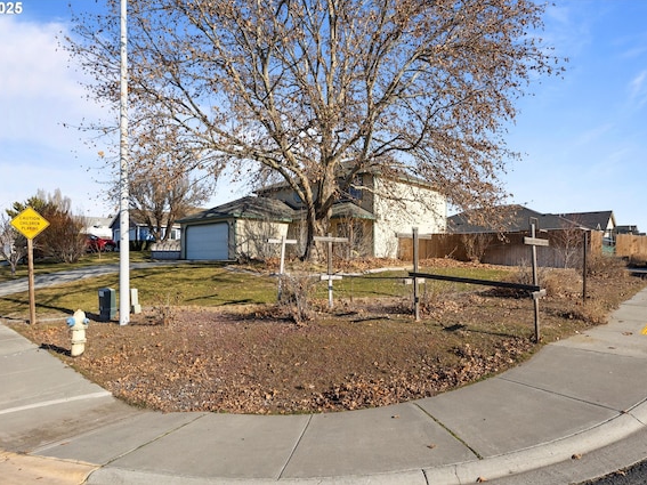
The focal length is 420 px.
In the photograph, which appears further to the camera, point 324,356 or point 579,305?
point 579,305

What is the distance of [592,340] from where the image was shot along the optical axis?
21.3 feet

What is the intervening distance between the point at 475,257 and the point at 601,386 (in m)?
21.4

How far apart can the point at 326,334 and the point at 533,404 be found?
3.43m

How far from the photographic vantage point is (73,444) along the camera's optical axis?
418cm

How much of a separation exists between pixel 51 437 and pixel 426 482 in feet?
12.5

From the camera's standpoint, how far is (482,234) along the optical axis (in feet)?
84.7

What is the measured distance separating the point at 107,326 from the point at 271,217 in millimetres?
15633

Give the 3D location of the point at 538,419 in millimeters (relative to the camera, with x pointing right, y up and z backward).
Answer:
(2091, -1723, -3999)

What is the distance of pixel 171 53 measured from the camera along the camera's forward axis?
559 inches

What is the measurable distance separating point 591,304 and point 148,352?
8.31m

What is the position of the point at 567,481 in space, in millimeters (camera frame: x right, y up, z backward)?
(1854, -1810, -3109)

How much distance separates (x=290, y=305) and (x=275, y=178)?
10.6 metres

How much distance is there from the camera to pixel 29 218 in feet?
35.4

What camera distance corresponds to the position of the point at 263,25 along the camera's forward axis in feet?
47.4

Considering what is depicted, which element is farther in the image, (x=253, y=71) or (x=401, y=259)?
(x=401, y=259)

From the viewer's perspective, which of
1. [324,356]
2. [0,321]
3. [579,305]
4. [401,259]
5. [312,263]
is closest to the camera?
[324,356]

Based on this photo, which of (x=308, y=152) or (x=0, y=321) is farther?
(x=308, y=152)

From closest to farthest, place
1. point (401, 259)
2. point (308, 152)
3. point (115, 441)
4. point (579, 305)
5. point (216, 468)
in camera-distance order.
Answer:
1. point (216, 468)
2. point (115, 441)
3. point (579, 305)
4. point (308, 152)
5. point (401, 259)

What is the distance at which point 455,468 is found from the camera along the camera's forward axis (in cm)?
328

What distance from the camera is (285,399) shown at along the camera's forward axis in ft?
16.3

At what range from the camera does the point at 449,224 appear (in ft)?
117

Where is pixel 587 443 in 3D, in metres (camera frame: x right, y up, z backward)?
(2.29, -1.75, -3.56)
